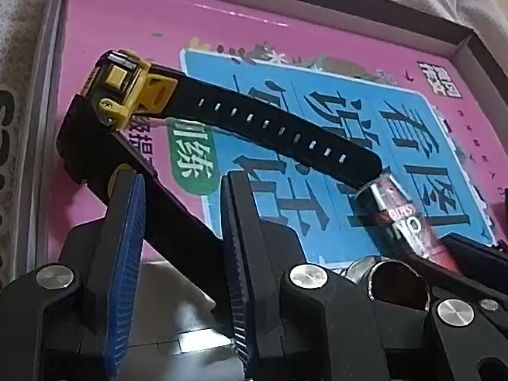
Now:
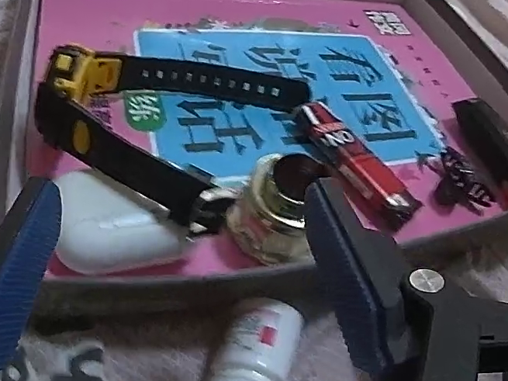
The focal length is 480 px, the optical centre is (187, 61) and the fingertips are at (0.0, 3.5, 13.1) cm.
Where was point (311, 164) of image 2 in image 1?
[407, 276]
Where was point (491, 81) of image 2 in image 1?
out of view
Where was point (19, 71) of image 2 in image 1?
[44, 81]
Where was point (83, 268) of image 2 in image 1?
out of view
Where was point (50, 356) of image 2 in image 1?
out of view
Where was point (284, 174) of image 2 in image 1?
[384, 293]
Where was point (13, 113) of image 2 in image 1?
[36, 139]
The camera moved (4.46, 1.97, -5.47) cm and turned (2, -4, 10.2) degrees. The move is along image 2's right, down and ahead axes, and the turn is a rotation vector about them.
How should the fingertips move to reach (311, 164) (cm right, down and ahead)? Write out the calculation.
Same point in image 1: (407, 276)
Lens distortion: too large to triangulate
Estimated depth: about 18.1 cm
Right of the camera: about 4.9 cm
Down from the camera: about 4.0 cm
From the fingertips = (right, down, depth) - fingertips = (4.9, 4.0, 18.1) - (0.0, 3.5, 13.1) = (4.9, 0.5, 5.0) cm
Between the fingers? no
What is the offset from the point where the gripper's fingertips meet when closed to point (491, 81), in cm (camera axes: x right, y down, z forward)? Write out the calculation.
Same point in image 1: out of view, so can't triangulate
Estimated depth: about 28.3 cm
Right of the camera: about 21.0 cm
Down from the camera: about 1.4 cm
From the fingertips = (right, down, depth) - fingertips = (21.0, 1.4, 28.3) - (0.0, 3.5, 13.1) = (21.0, -2.1, 15.2) cm
Between the fingers? no
